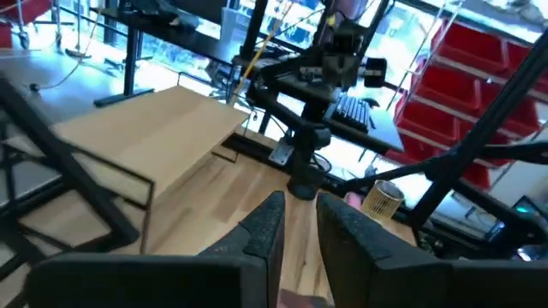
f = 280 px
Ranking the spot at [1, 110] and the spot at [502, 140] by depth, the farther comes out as the spot at [502, 140].
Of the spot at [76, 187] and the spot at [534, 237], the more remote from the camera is the spot at [534, 237].
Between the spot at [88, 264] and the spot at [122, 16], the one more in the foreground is the spot at [88, 264].
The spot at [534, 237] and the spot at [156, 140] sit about 98.5cm from each other.
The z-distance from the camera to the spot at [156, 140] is 47.8cm.
